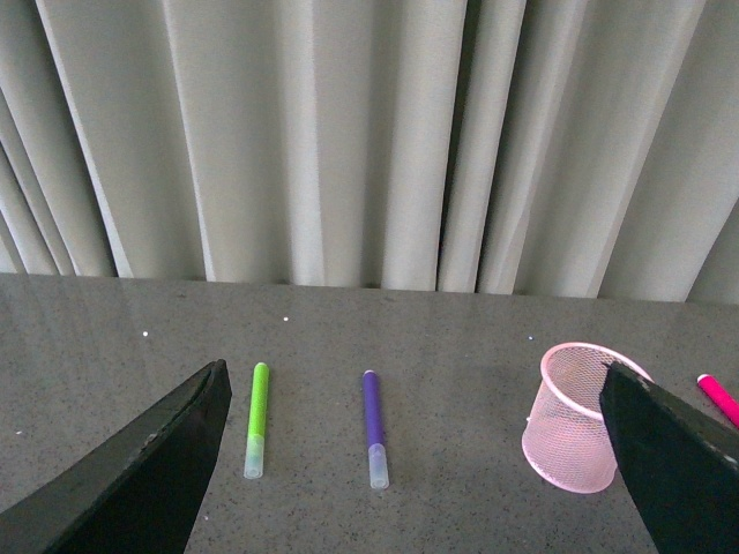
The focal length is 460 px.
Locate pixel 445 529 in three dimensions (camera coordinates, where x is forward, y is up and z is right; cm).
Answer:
(36.1, -19.4, 6.0)

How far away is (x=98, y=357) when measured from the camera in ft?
1.689

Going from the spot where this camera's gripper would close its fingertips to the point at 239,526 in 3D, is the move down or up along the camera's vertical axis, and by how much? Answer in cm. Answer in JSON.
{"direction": "down", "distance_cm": 16.6}

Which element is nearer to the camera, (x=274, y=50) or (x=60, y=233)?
(x=274, y=50)

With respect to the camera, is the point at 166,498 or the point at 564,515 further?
the point at 564,515

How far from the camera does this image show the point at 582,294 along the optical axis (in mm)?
674

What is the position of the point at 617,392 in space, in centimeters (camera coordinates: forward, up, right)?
(9.4, -2.2, 5.1)

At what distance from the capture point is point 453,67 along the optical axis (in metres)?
0.500

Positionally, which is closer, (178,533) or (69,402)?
(178,533)

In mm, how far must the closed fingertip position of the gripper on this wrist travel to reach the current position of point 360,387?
402

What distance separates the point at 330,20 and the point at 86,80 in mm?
278

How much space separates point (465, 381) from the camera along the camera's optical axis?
509 mm

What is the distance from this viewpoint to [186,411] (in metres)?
0.080

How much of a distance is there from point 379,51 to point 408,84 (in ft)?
0.164

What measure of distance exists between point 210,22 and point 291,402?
0.410 m

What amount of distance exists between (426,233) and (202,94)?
320mm

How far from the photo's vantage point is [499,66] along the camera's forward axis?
493 mm

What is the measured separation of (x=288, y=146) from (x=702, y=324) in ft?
2.010

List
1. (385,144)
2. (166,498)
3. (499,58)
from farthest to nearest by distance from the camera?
(385,144)
(499,58)
(166,498)

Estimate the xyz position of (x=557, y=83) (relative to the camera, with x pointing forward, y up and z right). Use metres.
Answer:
(0.503, 0.220, 0.206)

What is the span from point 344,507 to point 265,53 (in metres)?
0.489

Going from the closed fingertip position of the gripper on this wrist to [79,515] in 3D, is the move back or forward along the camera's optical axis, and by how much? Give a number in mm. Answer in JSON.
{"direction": "back", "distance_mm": 43}

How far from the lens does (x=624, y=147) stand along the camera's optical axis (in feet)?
1.816

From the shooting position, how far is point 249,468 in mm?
393

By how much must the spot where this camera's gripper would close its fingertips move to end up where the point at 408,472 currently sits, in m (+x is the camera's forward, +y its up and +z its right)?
(0.302, -0.145, 0.025)

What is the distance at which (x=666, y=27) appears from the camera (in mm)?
482

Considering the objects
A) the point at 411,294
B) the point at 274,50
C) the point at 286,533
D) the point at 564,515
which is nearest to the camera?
the point at 286,533
